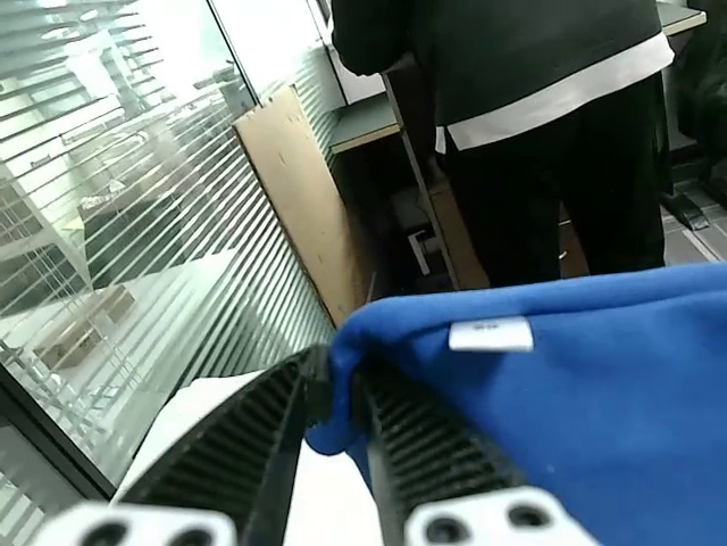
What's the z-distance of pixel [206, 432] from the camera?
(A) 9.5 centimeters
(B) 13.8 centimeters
A
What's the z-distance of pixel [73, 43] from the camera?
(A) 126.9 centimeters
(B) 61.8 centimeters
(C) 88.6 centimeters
C
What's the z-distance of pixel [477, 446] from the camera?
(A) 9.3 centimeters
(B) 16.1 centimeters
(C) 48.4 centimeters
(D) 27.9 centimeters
A
